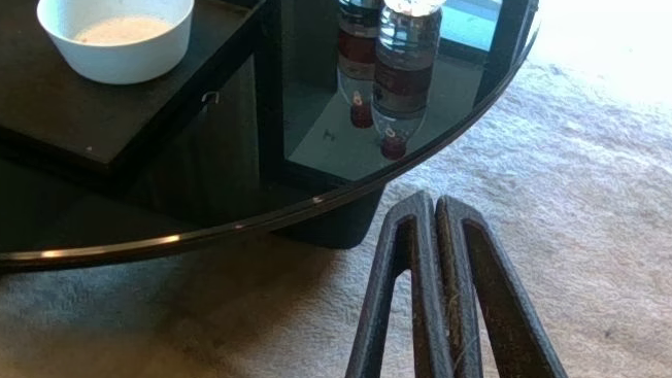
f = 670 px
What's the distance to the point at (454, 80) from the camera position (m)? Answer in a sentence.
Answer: The point at (454, 80) sits 0.578 meters from the camera.
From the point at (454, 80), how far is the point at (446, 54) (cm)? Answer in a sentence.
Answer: The actual distance between the point at (454, 80) and the point at (446, 54) is close to 4.4 centimeters.
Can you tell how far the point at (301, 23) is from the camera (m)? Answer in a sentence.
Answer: From where the picture was taken, the point at (301, 23) is about 0.635 meters away.
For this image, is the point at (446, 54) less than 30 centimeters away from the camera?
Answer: Nope.
